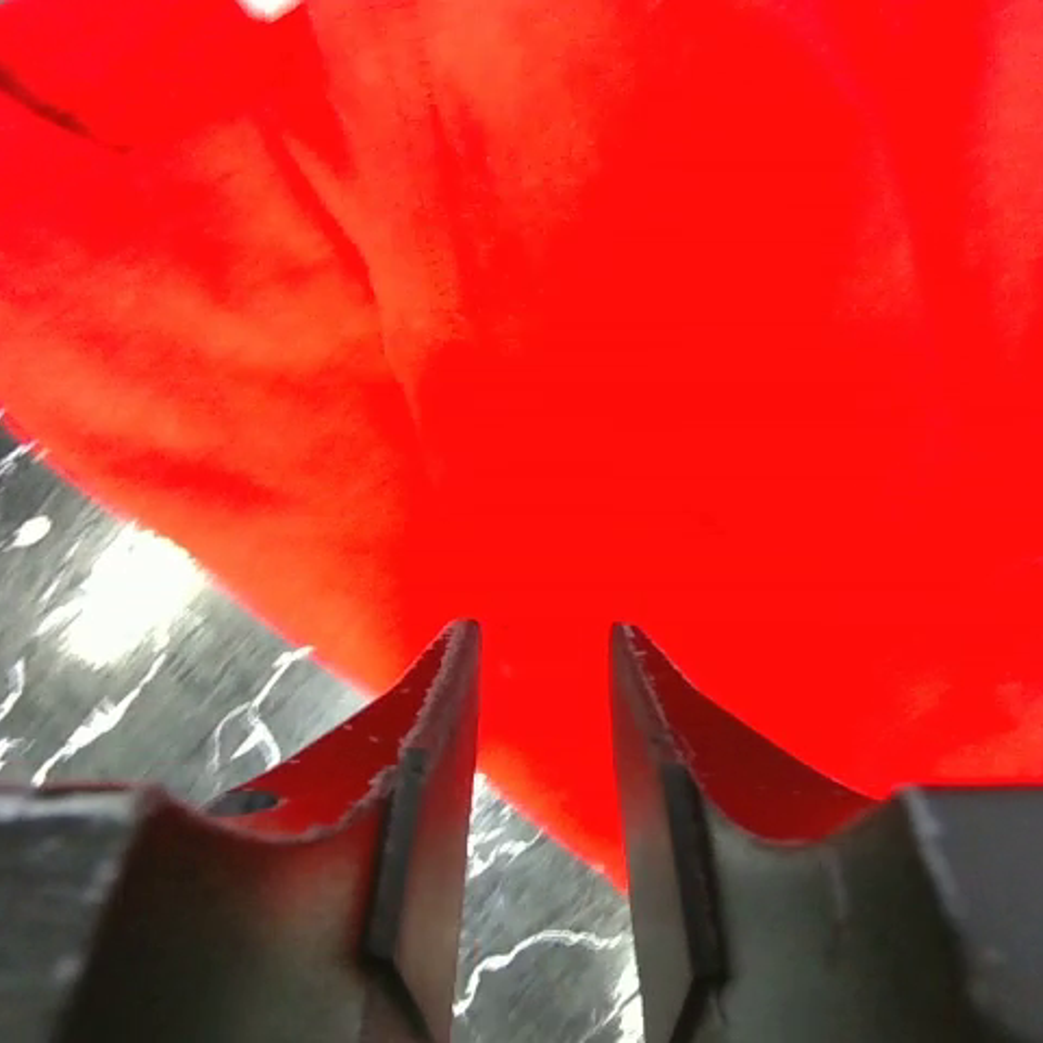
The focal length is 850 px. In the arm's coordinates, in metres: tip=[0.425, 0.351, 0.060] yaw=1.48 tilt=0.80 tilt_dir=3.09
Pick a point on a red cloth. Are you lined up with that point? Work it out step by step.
Red cloth: at (787, 335)
Spot straight below the gripper: (551, 607)
Gap right in the image ≈ 0.050 m
Gap up in the image ≈ 0.057 m
Image right, in the arm's axes = (cos(yaw), sin(yaw)) = (cos(1.48), sin(1.48)) = (0.091, 0.996)
Image up, in the arm's axes = (-sin(yaw), cos(yaw)) = (-0.996, 0.091)
Move = gap right × image right + gap up × image up = 0.050 × (0.091, 0.996) + 0.057 × (-0.996, 0.091) = (-0.052, 0.055) m
Target = tip + move = (0.425, 0.351) + (-0.052, 0.055) = (0.373, 0.406) m
Distance to move = √((-0.052)² + 0.055²) = 0.076 m
Lined up (within 0.02 m)? 0.076 ≥ 0.02, so no
